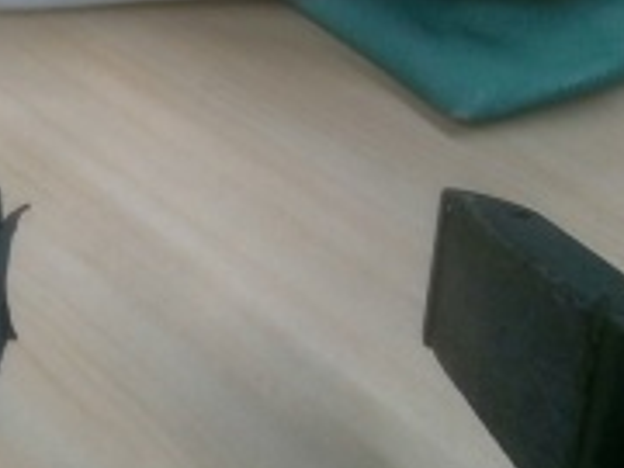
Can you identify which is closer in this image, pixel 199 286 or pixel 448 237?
pixel 448 237

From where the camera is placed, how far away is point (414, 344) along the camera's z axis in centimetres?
14.6

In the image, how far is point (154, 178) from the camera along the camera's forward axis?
0.156m

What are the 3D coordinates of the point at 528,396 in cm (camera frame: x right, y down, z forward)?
(2.1, 1.6, 8.3)

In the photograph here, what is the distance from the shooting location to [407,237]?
6.10 inches

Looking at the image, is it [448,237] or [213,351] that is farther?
[213,351]

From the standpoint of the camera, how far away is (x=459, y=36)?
170mm

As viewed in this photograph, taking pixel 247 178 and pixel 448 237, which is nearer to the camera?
pixel 448 237

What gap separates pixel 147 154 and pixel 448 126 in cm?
6.5

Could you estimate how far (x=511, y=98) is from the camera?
0.537 feet

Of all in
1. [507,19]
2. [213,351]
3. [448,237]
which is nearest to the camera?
[448,237]

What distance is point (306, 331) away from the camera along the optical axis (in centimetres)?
14.5

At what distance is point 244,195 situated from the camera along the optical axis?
0.156m

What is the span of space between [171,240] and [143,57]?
0.160 feet

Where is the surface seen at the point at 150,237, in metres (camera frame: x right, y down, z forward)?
(-0.032, 0.001, 0.149)

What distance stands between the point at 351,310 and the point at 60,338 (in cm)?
5.5

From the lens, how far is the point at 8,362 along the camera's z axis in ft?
0.447

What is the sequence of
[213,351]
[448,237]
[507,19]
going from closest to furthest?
[448,237] → [213,351] → [507,19]

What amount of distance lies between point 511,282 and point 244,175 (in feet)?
0.273

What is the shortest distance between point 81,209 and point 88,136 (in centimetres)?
1.8

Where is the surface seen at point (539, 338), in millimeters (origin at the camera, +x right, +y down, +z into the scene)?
(22, 10, 81)

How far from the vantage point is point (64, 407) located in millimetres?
134
